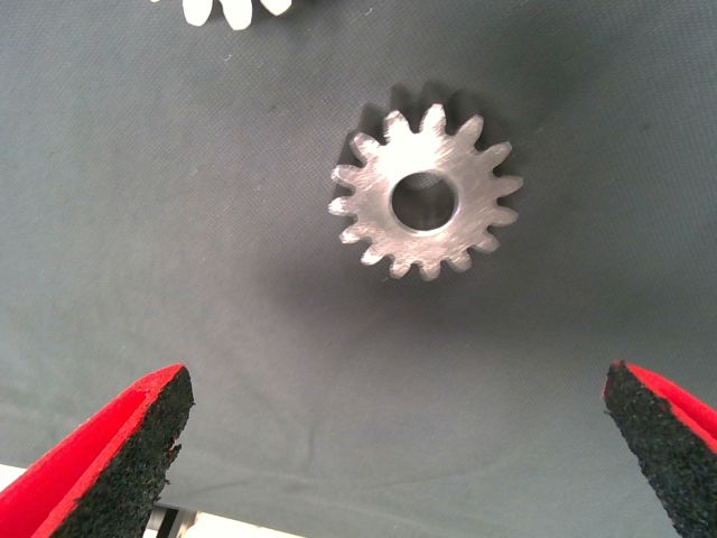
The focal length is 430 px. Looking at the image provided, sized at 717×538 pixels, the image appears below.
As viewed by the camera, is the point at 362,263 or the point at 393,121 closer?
the point at 393,121

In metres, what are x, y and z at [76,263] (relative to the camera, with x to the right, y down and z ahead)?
(-0.097, -0.004, 0.145)

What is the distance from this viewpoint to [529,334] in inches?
5.82

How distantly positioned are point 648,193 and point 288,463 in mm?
181

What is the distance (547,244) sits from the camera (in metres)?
0.128

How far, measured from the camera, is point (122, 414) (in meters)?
0.078

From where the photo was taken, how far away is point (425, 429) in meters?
0.182

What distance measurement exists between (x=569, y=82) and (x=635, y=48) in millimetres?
15

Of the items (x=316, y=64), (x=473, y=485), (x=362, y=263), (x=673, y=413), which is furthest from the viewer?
(x=473, y=485)

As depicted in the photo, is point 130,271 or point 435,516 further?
point 435,516

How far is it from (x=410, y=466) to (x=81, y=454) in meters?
0.157

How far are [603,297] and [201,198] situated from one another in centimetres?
12.8

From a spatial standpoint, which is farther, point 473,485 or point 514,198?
point 473,485

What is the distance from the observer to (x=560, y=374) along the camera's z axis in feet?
0.516

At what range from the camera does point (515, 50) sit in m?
0.100

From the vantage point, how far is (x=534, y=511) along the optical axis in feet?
0.690

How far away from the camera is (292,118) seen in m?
0.113

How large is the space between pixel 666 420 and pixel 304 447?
152 millimetres

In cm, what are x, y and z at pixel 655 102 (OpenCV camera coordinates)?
(7.2, -4.2, 10.4)

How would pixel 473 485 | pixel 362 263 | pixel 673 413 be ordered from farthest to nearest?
1. pixel 473 485
2. pixel 362 263
3. pixel 673 413

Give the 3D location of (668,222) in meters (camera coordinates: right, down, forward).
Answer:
(0.087, -0.015, 0.121)

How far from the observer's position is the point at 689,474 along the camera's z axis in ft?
0.238

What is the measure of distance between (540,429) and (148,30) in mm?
189
